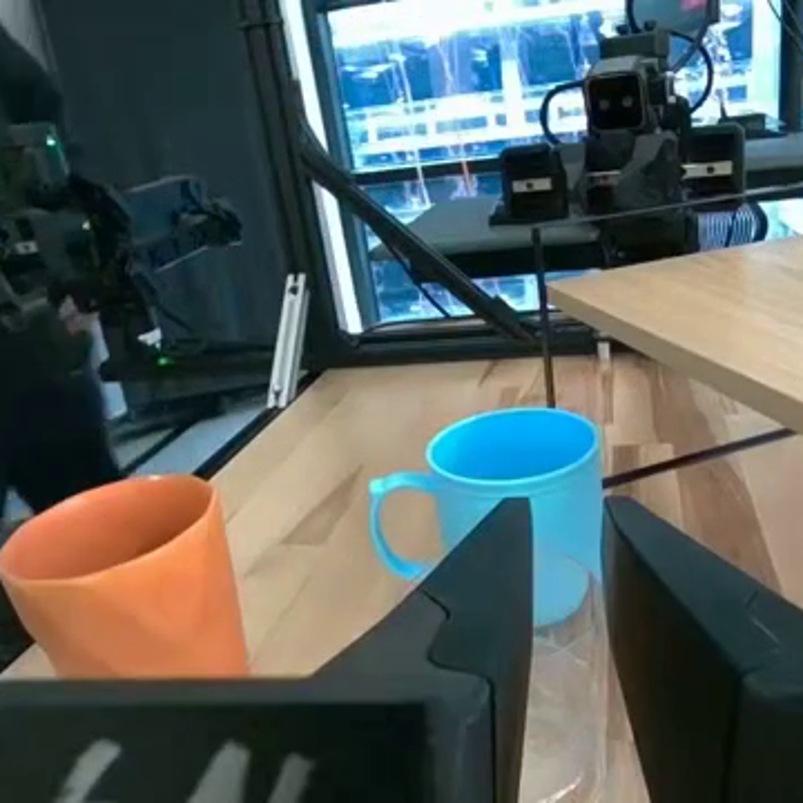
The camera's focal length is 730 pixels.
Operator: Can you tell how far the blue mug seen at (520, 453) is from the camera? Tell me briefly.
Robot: Looks like 403mm.
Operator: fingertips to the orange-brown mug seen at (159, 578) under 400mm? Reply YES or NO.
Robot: YES.
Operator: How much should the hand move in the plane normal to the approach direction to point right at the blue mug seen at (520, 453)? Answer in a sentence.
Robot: You'd move 3mm to the left and 112mm down.
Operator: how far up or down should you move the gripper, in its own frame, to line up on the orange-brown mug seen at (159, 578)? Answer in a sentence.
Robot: Go 111mm down.
